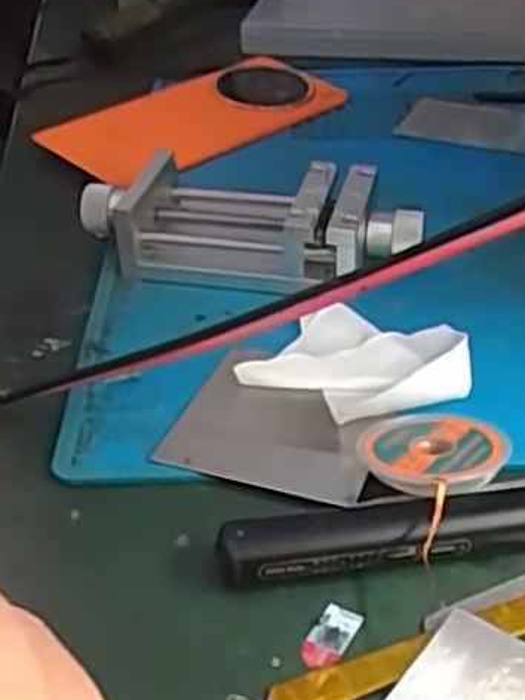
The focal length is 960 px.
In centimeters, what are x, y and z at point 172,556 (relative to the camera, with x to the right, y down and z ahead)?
(-2.6, 6.0, 27.9)

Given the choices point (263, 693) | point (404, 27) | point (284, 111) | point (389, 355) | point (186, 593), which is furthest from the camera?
point (404, 27)

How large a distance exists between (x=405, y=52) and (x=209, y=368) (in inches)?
13.10

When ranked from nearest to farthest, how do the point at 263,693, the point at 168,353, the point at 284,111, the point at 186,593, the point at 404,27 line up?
the point at 263,693, the point at 186,593, the point at 168,353, the point at 284,111, the point at 404,27

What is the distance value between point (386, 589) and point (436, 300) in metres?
0.139

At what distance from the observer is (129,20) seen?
624 millimetres

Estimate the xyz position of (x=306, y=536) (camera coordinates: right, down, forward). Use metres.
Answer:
(0.012, 0.051, 0.261)

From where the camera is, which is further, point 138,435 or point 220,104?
point 220,104

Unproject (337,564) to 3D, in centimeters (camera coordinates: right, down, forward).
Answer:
(2.0, 5.8, 26.0)

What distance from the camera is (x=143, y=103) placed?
52.5 cm

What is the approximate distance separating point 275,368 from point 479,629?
0.404ft

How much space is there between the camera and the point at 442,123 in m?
0.503

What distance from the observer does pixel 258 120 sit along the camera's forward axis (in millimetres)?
524

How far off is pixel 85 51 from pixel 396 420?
0.380 metres

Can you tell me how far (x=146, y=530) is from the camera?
28.6 cm

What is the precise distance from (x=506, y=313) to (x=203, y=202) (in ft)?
0.454

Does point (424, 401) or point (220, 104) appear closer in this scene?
point (424, 401)

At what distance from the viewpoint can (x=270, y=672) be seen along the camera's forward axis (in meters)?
0.244

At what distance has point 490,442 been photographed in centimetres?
28.7

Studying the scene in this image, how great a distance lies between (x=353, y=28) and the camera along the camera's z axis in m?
0.596

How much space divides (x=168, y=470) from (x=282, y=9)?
0.387 meters

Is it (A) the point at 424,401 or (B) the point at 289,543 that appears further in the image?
(A) the point at 424,401

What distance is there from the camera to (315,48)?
1.951ft
